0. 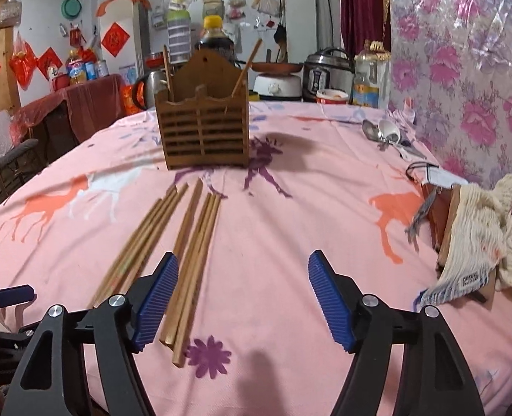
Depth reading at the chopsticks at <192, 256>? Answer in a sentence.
From the lens, the chopsticks at <192, 256> are about 21.1 cm away.
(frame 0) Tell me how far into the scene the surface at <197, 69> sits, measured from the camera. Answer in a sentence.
From the lens, the surface at <197, 69> is about 32.5 cm away.
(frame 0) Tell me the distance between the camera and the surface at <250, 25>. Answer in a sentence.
Relative to the camera, the surface at <250, 25> sits at a depth of 187.7 cm.
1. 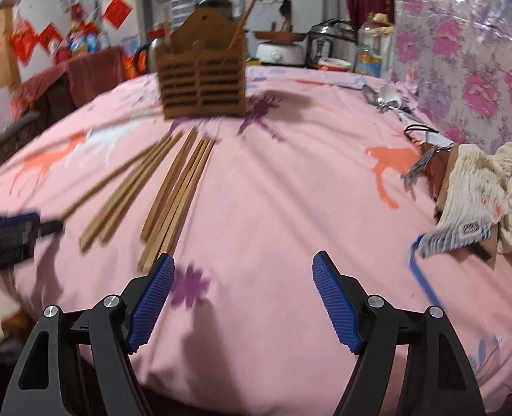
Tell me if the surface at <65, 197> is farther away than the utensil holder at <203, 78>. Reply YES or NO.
NO
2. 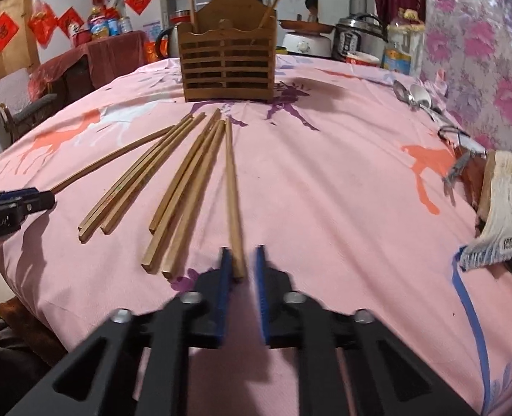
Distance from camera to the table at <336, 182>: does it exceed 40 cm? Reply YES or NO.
NO
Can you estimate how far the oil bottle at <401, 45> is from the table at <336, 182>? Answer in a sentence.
The Euclidean distance from the table at <336, 182> to the oil bottle at <401, 45> measures 80.5 cm.
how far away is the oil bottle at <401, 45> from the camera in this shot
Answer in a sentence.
The range from the camera to the oil bottle at <401, 45> is 53.1 cm.
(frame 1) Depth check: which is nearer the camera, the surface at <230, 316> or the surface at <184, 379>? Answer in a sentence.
In the comparison between the surface at <230, 316> and the surface at <184, 379>, the closer to the camera is the surface at <184, 379>.
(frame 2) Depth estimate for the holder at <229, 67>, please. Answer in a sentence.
As far as I can tell, the holder at <229, 67> is 28.6 cm from the camera.
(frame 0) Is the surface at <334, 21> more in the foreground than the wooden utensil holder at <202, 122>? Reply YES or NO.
NO
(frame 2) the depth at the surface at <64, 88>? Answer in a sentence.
The depth of the surface at <64, 88> is 134.2 cm.
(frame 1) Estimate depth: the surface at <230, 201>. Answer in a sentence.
From where the picture was taken, the surface at <230, 201> is about 19.7 cm away.
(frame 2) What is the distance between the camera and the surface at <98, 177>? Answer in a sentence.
Relative to the camera, the surface at <98, 177> sits at a depth of 18.6 cm.
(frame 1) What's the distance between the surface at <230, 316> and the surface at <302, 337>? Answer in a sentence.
The surface at <230, 316> and the surface at <302, 337> are 4.2 cm apart.
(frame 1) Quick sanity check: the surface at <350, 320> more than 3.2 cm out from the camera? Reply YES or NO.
YES
